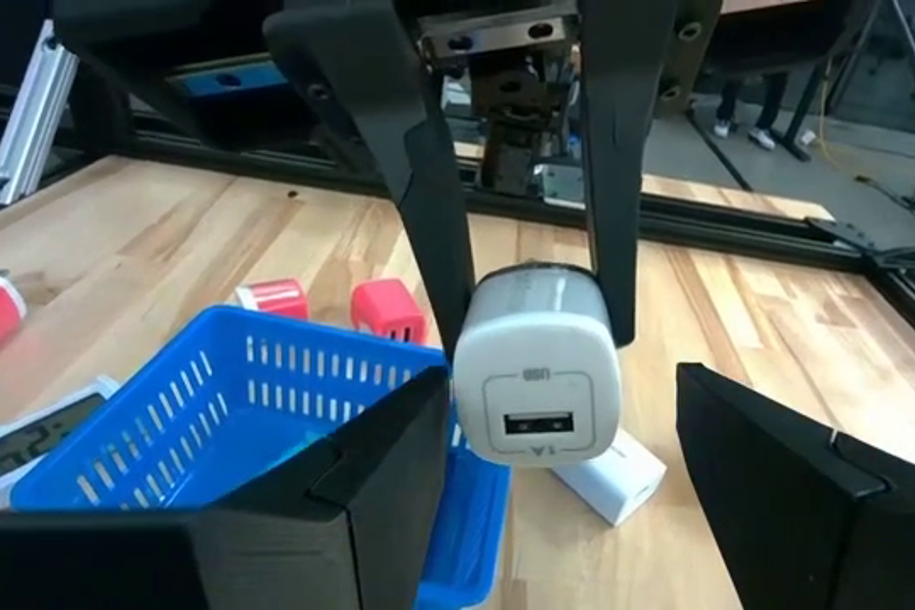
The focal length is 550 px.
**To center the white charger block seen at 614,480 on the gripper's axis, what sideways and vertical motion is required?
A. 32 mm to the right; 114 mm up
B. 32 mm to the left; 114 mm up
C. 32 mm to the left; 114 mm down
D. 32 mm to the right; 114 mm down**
D. 32 mm to the right; 114 mm down

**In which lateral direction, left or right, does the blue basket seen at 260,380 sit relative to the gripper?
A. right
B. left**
B. left

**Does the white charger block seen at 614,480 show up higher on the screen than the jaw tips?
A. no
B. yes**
A. no

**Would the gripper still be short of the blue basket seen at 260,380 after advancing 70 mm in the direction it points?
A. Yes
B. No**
A. Yes

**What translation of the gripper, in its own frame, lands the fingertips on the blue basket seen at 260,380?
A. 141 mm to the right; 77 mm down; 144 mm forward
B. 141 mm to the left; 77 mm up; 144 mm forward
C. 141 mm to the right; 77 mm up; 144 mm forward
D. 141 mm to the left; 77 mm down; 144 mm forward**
D. 141 mm to the left; 77 mm down; 144 mm forward

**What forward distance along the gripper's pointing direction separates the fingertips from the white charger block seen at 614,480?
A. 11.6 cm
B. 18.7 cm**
A. 11.6 cm

